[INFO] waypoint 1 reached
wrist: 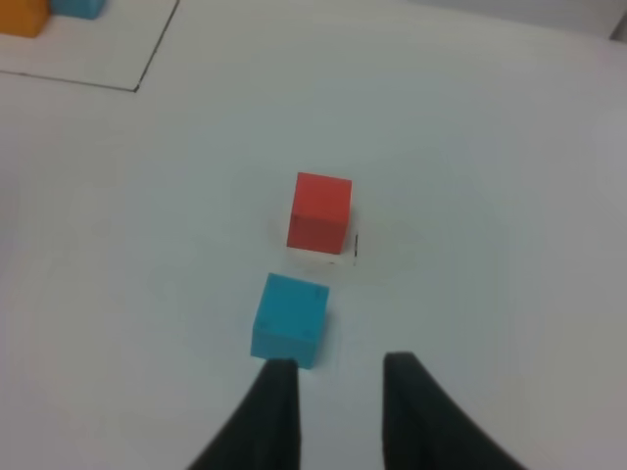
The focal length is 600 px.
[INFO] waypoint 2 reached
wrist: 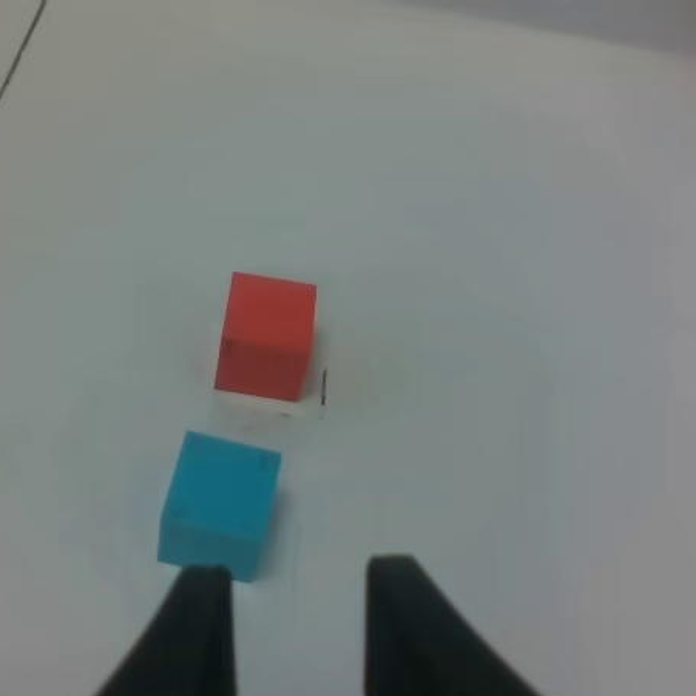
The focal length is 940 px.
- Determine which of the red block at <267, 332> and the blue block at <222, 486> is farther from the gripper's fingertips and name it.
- The red block
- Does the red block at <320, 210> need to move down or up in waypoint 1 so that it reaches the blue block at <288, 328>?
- Down
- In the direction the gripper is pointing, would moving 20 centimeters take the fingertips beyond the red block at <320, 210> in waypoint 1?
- No
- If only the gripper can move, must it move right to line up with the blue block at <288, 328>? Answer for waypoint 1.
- No
